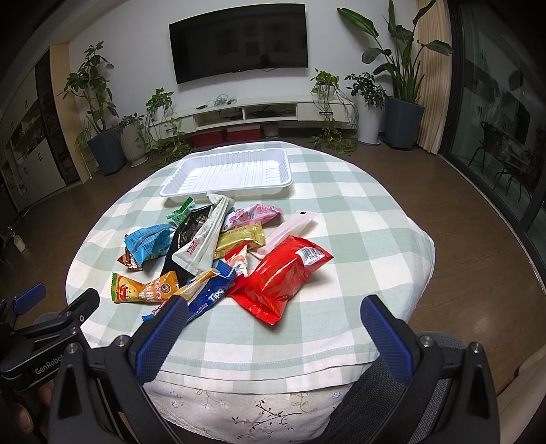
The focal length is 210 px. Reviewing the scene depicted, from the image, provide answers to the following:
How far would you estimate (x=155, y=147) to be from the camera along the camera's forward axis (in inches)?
70.99

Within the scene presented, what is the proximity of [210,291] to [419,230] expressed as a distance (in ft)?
1.198

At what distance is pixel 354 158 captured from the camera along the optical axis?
1.649 metres

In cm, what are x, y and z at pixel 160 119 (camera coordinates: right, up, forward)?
(-115.5, 120.0, 167.5)

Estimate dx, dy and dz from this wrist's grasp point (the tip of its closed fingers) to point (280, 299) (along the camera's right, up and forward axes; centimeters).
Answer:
(0.7, -3.3, 9.5)

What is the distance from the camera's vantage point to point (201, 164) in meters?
0.522

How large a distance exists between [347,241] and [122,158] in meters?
2.617

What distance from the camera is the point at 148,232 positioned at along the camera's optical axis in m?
0.299

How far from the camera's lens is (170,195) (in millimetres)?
378

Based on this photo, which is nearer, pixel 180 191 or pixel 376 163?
pixel 180 191

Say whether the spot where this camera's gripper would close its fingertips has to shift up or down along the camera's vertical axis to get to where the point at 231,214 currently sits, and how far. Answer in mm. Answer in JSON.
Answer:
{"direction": "up", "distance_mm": 71}

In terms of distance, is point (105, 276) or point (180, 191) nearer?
point (105, 276)

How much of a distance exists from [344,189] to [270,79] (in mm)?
1978

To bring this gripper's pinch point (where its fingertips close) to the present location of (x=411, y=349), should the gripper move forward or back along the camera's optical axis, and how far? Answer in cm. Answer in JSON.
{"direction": "back", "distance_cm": 7.2}

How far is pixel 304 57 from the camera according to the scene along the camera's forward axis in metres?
1.483

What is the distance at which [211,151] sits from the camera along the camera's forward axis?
628 millimetres

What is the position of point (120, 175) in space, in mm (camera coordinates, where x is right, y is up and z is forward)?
(-1702, 687, 1814)

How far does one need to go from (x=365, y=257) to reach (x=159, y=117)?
7.461 ft

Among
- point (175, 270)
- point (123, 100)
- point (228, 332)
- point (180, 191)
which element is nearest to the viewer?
point (228, 332)

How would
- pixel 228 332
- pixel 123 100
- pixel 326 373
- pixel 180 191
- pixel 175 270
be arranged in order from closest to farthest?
pixel 326 373 → pixel 228 332 → pixel 175 270 → pixel 180 191 → pixel 123 100

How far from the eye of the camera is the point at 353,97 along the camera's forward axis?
1681 millimetres

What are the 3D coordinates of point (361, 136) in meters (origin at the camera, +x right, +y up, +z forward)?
(0.917, 1.036, 1.847)

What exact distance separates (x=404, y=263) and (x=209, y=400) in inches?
11.89

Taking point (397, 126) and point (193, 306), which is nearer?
point (193, 306)

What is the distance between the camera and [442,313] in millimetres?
678

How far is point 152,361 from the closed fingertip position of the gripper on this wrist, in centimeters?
8.4

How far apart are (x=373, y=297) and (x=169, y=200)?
44.1cm
